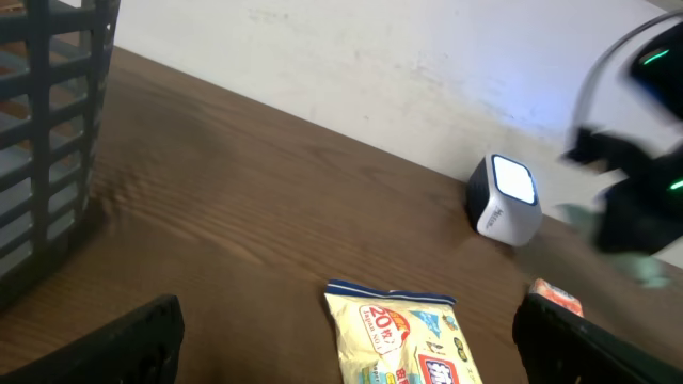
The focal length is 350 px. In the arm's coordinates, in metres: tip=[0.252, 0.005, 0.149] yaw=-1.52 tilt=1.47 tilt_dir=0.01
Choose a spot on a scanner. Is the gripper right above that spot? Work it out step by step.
Scanner: at (504, 200)
Where the gripper would land: below the picture
Error right in the picture ≈ 0.276 m
Error up in the picture ≈ 0.339 m
Picture right, in the arm's axes = (cos(yaw), sin(yaw)) = (cos(-1.52), sin(-1.52)) = (0.051, -0.999)
Picture up, in the arm's axes = (-sin(yaw), cos(yaw)) = (0.999, 0.051)
Move = error right × picture right + error up × picture up = 0.276 × (0.051, -0.999) + 0.339 × (0.999, 0.051) = (0.353, -0.258) m
Target = tip + move = (0.252, 0.005) + (0.353, -0.258) = (0.605, -0.253) m
Length of the move = √(0.353² + (-0.258)²) = 0.437 m
Lined up (within 0.02 m)? 0.437 ≥ 0.02, so no
